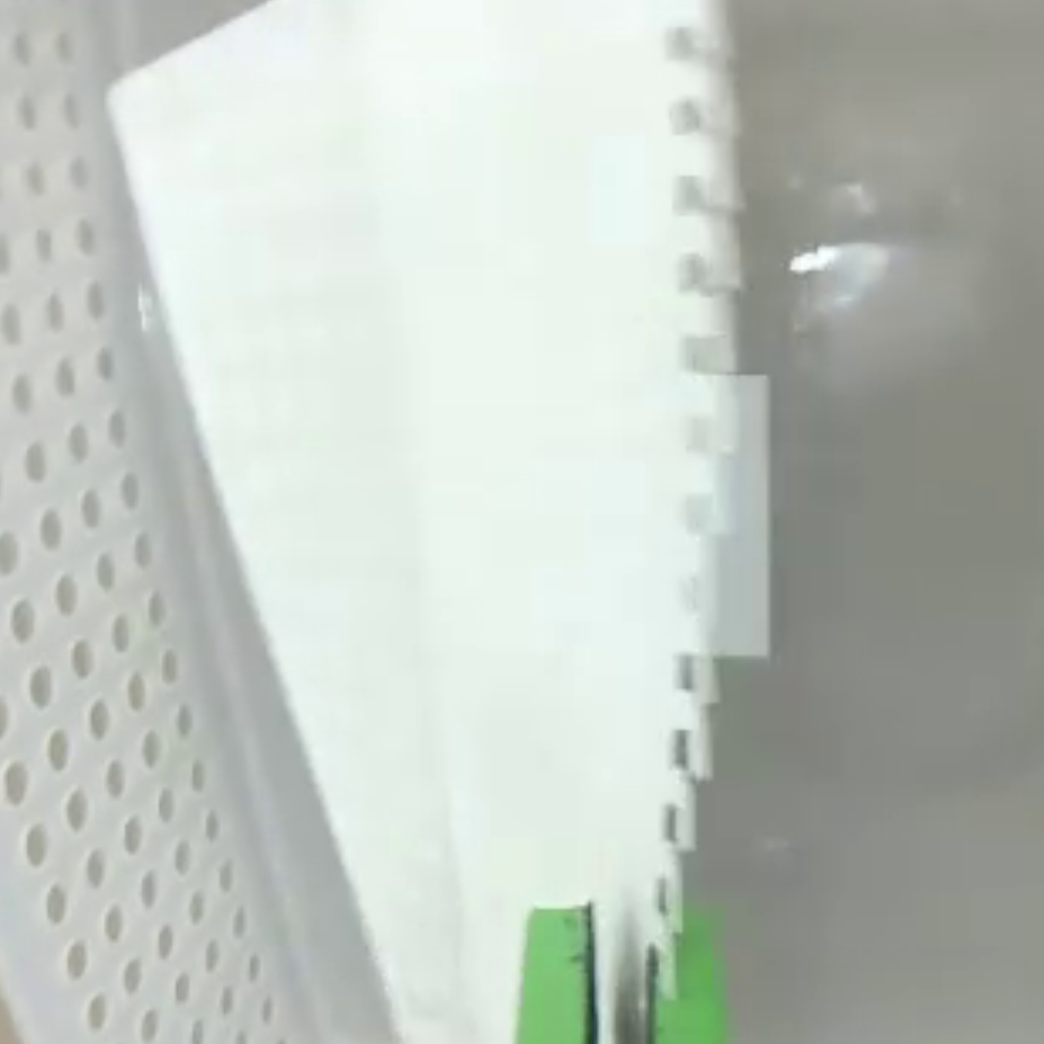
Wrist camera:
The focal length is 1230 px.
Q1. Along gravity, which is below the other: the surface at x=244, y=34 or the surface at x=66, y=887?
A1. the surface at x=244, y=34

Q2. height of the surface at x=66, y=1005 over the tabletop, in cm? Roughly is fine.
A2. around 7cm

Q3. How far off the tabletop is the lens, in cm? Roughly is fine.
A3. around 20cm

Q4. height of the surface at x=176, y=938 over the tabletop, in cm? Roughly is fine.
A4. around 3cm

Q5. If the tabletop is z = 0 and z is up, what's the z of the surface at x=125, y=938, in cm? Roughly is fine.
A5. around 5cm

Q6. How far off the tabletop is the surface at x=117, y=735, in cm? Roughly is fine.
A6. around 3cm

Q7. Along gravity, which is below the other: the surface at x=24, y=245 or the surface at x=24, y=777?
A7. the surface at x=24, y=245

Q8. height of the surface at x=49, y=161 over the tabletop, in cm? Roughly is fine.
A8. around 2cm

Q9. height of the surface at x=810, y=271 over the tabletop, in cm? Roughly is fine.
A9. around 0cm

